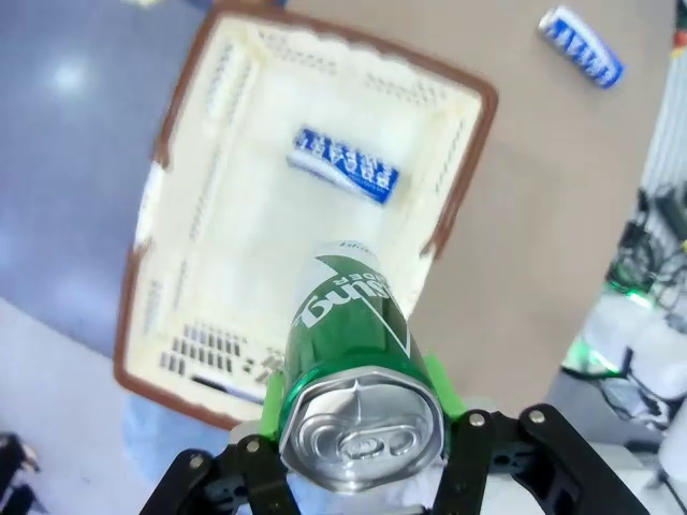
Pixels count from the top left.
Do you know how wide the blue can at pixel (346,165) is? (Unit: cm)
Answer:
About 5.0 cm.
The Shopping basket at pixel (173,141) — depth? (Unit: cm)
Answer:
About 29.0 cm.
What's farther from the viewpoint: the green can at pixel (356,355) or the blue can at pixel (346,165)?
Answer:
The blue can.
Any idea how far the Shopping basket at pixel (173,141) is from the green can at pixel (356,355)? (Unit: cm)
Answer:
About 27.2 cm.
